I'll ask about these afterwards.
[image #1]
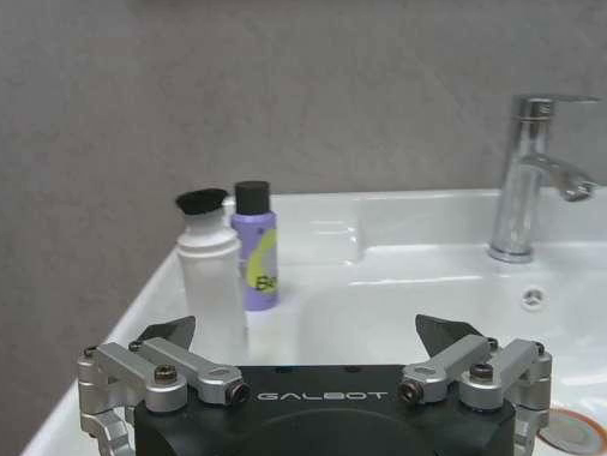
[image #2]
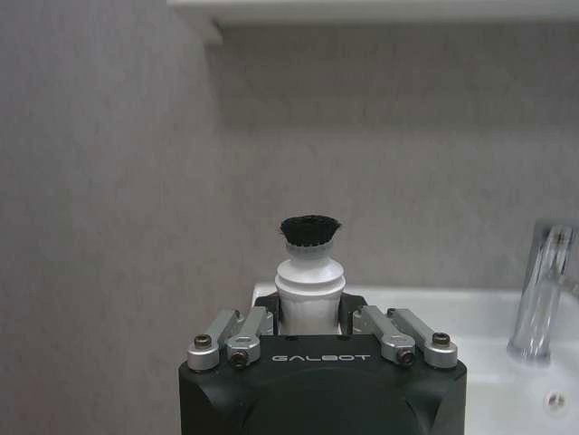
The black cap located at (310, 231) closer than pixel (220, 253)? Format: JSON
{"estimate": true}
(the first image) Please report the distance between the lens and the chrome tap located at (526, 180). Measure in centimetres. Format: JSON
{"estimate_cm": 52.7}
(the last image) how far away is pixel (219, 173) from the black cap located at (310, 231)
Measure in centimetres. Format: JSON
{"estimate_cm": 37.7}
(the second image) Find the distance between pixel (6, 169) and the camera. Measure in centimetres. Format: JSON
{"estimate_cm": 55.9}
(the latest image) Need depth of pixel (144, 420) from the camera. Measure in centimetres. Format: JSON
{"estimate_cm": 63.0}
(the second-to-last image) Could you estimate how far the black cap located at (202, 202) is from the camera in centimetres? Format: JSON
{"estimate_cm": 27.9}
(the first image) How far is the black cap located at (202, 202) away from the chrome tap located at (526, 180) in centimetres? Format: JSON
{"estimate_cm": 39.6}
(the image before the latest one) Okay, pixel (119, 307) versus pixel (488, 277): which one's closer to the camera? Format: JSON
{"estimate": "pixel (488, 277)"}
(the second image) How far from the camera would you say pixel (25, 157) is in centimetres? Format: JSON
{"estimate_cm": 55.3}
